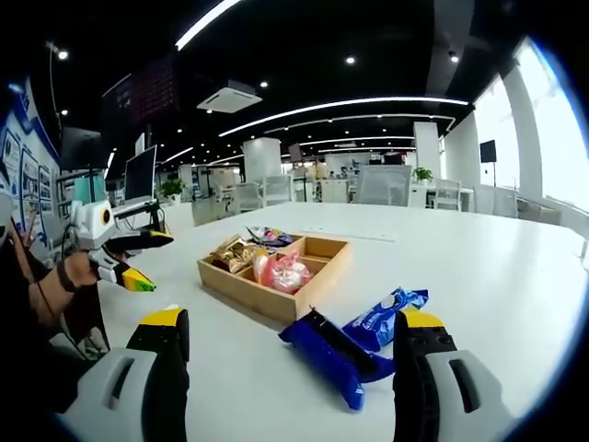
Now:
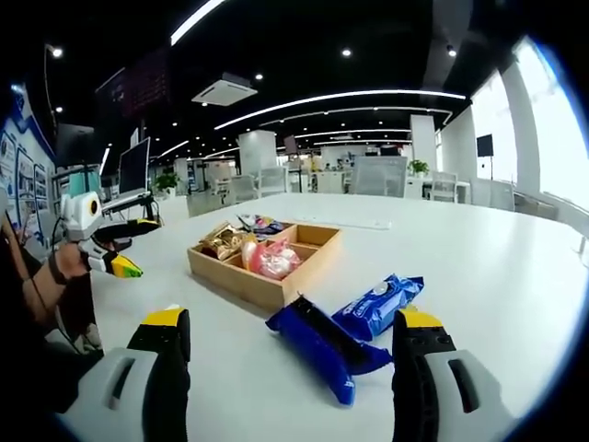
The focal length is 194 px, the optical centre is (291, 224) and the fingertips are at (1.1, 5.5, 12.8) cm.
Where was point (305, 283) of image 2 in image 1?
[316, 296]
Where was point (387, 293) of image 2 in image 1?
[394, 306]
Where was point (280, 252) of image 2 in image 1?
[291, 266]
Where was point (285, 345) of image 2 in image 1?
[298, 356]
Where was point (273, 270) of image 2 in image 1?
[285, 283]
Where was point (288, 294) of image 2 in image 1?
[300, 307]
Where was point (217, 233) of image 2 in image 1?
[228, 246]
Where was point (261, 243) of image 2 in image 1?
[272, 256]
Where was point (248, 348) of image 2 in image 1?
[259, 358]
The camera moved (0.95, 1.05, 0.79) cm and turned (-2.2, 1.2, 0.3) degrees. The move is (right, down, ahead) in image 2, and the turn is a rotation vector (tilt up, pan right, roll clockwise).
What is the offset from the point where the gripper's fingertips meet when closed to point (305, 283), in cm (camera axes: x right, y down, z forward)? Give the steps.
In image 1: (316, 296)
Lens distortion: small
Without the rotation = (316, 296) rotated by (2.2, -1.2, -0.3) degrees = (312, 287)
Shift in x = 312 − 305 = 7 px, too small to triangulate
Depth by eye ≈ 23.9 cm
Right of the camera ≈ 1.7 cm
Down from the camera ≈ 7.5 cm
From the fingertips = (right, down, depth) − fingertips = (1.7, 7.5, 23.9) − (1.1, 5.5, 12.8) = (0.6, 2.0, 11.1) cm
Between the fingers? no
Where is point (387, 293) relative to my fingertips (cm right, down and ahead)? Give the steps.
In image 1: (394, 306)
Lens distortion: too large to triangulate
Depth by eye ≈ 17.0 cm
Right of the camera ≈ 9.7 cm
Down from the camera ≈ 6.9 cm
From the fingertips = (right, down, depth) − fingertips = (9.7, 6.9, 17.0) − (1.1, 5.5, 12.8) = (8.6, 1.4, 4.2) cm
Between the fingers? no
